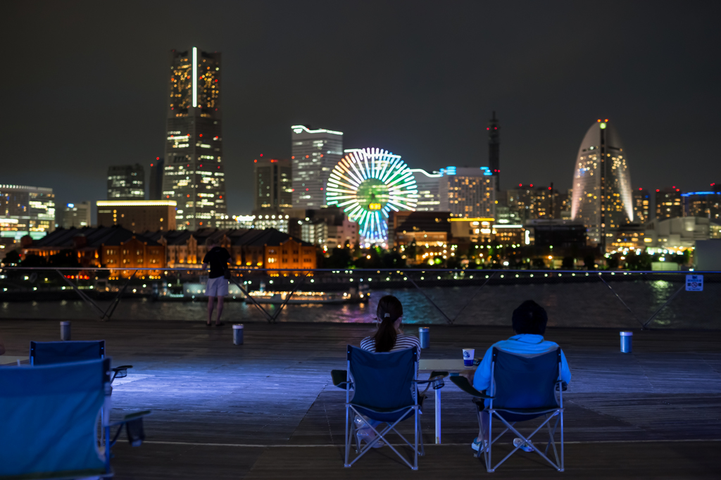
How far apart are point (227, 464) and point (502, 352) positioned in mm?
1855

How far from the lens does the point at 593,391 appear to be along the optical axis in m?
5.97

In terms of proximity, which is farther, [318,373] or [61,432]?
[318,373]

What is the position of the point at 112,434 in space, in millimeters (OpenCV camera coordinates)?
(-1836, 1440, 4469)

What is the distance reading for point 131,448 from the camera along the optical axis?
411cm

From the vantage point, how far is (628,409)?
17.3 feet

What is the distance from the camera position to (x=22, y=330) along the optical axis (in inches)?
420

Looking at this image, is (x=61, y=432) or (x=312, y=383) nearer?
(x=61, y=432)

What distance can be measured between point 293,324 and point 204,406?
6.14 meters

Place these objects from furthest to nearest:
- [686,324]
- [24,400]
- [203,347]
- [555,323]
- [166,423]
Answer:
[686,324] → [555,323] → [203,347] → [166,423] → [24,400]

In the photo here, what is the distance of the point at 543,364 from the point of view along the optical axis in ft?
12.3

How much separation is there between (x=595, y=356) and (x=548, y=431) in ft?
12.8

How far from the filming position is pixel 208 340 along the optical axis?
367 inches

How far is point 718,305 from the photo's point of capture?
60.6 meters

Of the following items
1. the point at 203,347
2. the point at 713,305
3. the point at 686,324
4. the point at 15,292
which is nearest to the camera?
the point at 203,347

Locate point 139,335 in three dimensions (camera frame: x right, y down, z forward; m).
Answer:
(-3.66, 1.58, 9.98)

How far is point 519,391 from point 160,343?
6685 millimetres

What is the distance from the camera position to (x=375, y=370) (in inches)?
149

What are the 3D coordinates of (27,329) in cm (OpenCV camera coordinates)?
(-599, 160, 1086)

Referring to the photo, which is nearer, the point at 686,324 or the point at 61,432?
the point at 61,432

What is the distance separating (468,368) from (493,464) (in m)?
0.77

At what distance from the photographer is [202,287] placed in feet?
143

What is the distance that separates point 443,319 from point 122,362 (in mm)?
25894
